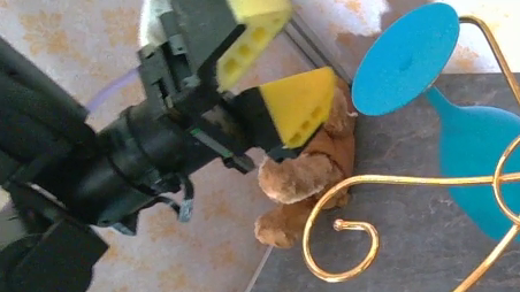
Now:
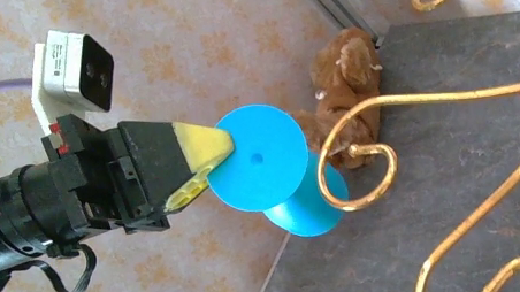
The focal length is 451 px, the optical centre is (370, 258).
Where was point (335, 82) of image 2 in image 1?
hidden
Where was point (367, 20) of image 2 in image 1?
[344, 66]
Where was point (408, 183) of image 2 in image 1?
[380, 227]
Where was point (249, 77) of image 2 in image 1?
hidden
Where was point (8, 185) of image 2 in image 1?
moved
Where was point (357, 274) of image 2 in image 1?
out of view
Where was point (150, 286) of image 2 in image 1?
out of view
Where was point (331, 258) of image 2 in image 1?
out of view
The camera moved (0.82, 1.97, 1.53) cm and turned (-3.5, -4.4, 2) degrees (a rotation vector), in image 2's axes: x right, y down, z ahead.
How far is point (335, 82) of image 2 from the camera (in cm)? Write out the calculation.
Same point in image 1: hidden, so can't triangulate
Depth ≈ 66.0 cm
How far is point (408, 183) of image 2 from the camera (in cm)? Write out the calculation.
Same point in image 1: (380, 227)
Lens distortion: small
Without the rotation = (380, 227) rotated by (3.5, 4.4, -2) degrees = (413, 198)
Disparity in y = 198 − 183 = 15 px
Pixels from centre = 198 − 258 = -60 px
Depth = (focal length × move down − pixels from centre × move ahead) / disparity = (451 × 1.97 − (-60) × 1.53) / 15 = (888.47 − (-91.8)) / 15 = 980.27 / 15 = 65.4 cm
